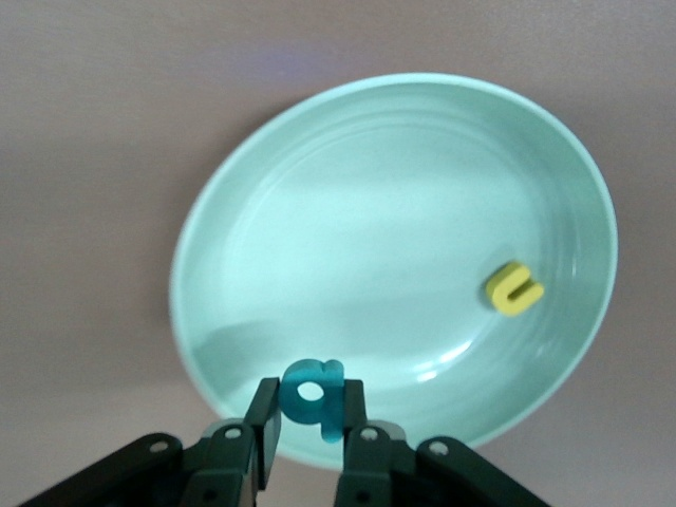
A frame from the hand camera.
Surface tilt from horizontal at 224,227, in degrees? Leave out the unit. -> 47
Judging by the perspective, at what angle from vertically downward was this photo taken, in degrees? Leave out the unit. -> 24
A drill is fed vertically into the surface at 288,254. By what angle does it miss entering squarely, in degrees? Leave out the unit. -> 2
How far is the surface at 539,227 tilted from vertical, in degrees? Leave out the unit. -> 66
